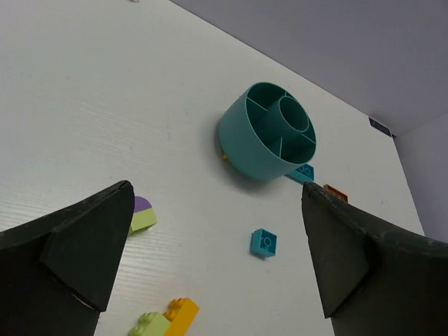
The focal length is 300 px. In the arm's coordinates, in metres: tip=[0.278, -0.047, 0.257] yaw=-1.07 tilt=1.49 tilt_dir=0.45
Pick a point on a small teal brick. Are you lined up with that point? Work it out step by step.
Small teal brick: at (264, 243)
Where the gripper would land if lowered straight down: (90, 275)
Error right in the image ≈ 0.222 m
Error up in the image ≈ 0.070 m
Image right, in the arm's axes = (cos(yaw), sin(yaw)) = (cos(-1.07), sin(-1.07)) = (0.480, -0.877)
Image up, in the arm's axes = (-sin(yaw), cos(yaw)) = (0.877, 0.480)
Move = error right × image right + error up × image up = 0.222 × (0.480, -0.877) + 0.070 × (0.877, 0.480) = (0.168, -0.161) m
Goal = tip + move = (0.278, -0.047) + (0.168, -0.161) = (0.446, -0.208) m
Distance to move = √(0.168² + (-0.161)²) = 0.233 m
Lined up (within 0.02 m)? 0.233 ≥ 0.02, so no
